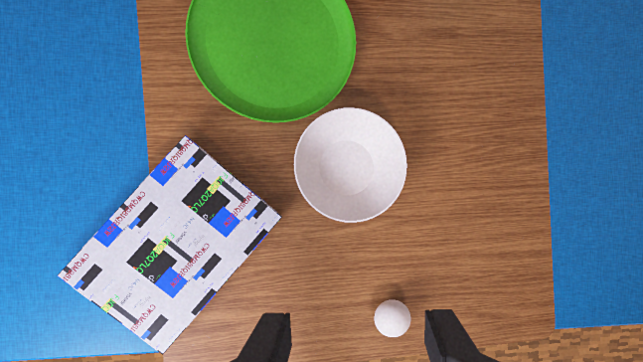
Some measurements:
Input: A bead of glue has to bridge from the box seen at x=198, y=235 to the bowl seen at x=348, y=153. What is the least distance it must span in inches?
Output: roughly 1.3in
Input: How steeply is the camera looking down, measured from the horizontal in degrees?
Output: roughly 84 degrees
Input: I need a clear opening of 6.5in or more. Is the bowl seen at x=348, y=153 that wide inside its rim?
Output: no
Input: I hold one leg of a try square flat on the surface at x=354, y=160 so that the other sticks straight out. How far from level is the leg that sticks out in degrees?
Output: roughly 90 degrees
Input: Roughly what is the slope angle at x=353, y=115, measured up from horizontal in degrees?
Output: roughly 57 degrees
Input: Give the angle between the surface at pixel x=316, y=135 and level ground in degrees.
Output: roughly 51 degrees
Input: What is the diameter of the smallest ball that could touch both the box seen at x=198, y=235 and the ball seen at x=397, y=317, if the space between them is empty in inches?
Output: roughly 5.6in
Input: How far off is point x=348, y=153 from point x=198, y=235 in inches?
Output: roughly 7.0in
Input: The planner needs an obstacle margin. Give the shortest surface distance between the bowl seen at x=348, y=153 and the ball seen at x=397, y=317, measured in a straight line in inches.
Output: roughly 3.7in
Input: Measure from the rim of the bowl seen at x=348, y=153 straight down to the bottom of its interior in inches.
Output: roughly 1.3in
